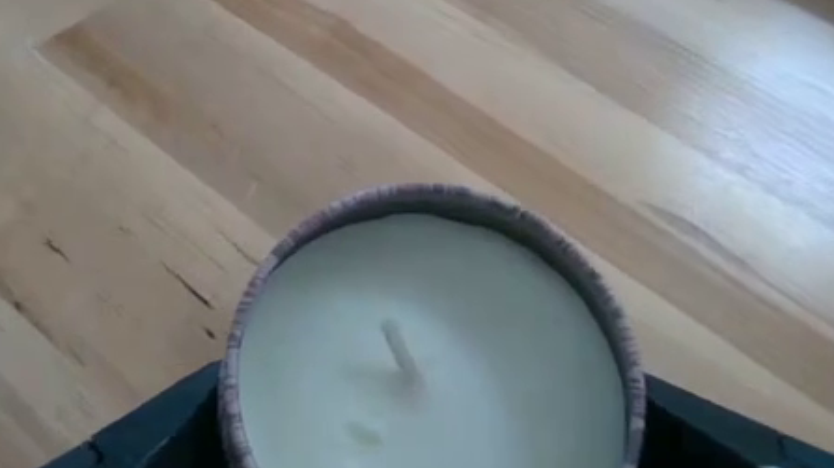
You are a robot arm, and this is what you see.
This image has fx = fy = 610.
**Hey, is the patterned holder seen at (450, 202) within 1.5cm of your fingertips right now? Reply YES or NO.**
NO

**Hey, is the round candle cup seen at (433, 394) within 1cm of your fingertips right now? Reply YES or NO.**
NO

